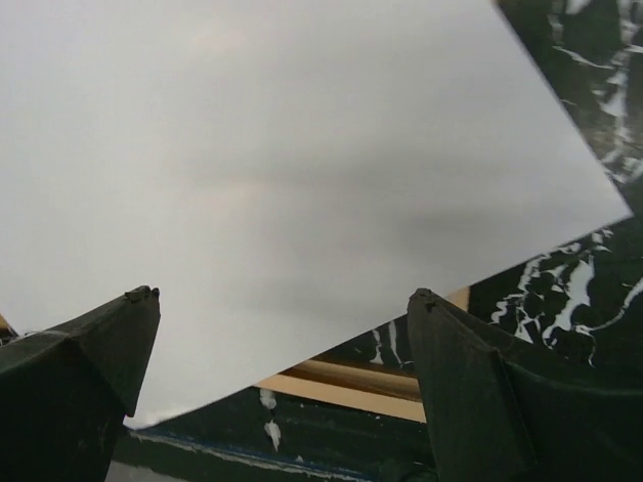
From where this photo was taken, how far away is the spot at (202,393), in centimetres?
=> 31.9
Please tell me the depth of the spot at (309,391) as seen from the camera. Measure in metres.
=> 0.265
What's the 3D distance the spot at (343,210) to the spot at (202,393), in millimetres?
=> 185
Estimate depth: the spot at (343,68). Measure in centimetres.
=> 19.8
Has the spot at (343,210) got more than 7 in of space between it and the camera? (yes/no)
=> Yes.
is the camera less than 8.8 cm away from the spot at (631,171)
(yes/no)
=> No.
